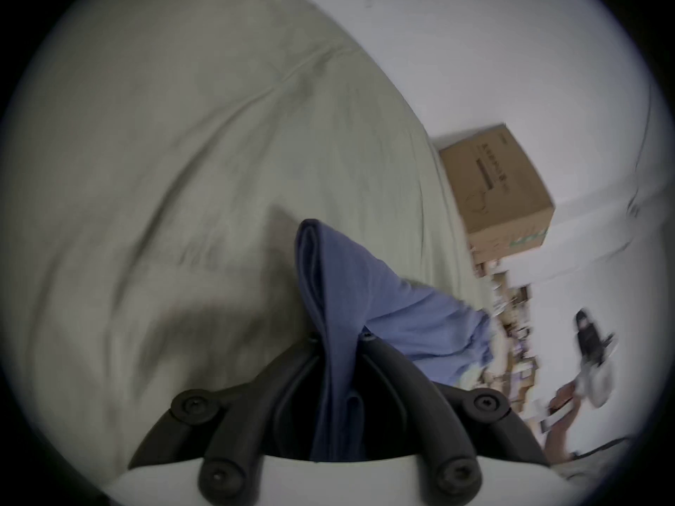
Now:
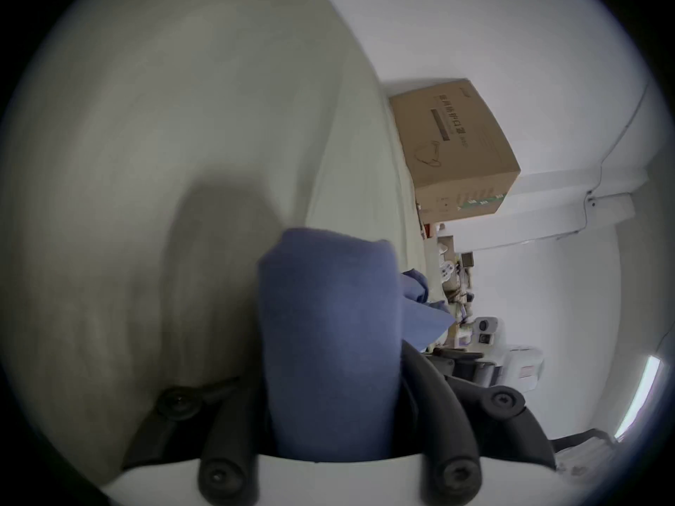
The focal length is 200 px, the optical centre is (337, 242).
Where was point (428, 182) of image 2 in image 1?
[479, 228]
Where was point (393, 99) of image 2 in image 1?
[443, 151]
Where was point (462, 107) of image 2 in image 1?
[502, 153]
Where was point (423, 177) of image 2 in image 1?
[475, 224]
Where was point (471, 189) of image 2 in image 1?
[515, 230]
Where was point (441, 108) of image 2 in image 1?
[485, 156]
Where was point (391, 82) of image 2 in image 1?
[440, 137]
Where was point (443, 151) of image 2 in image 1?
[490, 198]
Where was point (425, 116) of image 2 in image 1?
[471, 165]
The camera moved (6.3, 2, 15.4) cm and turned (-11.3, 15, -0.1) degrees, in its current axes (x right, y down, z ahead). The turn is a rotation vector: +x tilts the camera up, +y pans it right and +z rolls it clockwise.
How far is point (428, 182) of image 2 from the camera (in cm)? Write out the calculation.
Match in image 1: (479, 228)
Lens distortion: too large to triangulate
Estimated depth ≈ 75.5 cm
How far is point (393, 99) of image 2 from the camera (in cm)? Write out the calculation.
Match in image 1: (443, 151)
Lens distortion: too large to triangulate
Estimated depth ≈ 90.7 cm
